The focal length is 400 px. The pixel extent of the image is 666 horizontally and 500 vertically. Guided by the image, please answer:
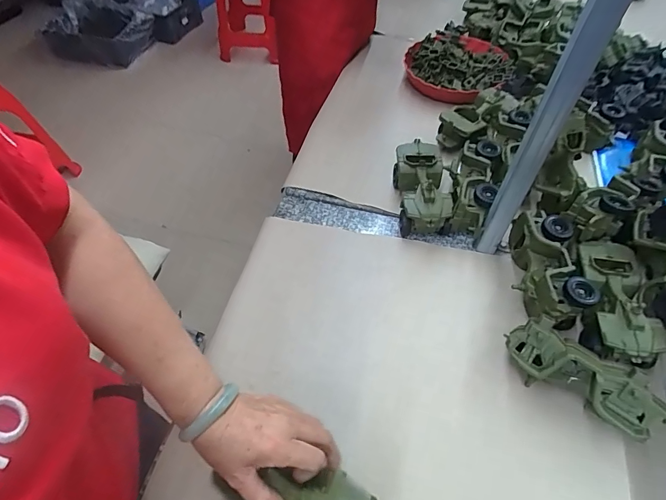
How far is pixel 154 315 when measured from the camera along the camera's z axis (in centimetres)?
35.4

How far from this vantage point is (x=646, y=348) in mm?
506

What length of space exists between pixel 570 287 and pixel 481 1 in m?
1.026

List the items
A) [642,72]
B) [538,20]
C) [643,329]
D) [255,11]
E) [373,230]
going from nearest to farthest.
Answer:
[643,329] < [373,230] < [642,72] < [538,20] < [255,11]

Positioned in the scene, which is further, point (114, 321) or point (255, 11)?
point (255, 11)

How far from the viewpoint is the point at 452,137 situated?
0.800 meters

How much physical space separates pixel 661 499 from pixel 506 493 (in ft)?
0.519

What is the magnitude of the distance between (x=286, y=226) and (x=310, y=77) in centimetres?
50.8

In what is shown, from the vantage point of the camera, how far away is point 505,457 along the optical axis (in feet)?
1.635

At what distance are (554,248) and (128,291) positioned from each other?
1.843ft

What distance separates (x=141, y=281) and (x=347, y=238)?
1.275 feet

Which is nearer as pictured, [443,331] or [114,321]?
[114,321]

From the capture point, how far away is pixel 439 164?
72.2 cm

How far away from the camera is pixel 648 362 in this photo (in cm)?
51.7

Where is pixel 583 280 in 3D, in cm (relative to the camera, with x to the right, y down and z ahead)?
(34.1, 4.2, 55.0)

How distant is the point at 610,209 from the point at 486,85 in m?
0.437

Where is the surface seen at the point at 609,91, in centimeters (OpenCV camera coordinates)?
(60.9, -34.9, 89.0)

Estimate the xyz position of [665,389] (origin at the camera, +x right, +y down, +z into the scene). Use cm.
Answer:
(44.7, 18.7, 54.2)

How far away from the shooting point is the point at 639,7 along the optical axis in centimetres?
122.6

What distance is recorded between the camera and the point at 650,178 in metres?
0.700

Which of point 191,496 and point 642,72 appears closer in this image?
point 191,496

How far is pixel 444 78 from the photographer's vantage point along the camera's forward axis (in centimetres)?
90.4

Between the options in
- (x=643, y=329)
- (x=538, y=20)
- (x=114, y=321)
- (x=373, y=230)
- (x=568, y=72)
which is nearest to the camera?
(x=114, y=321)
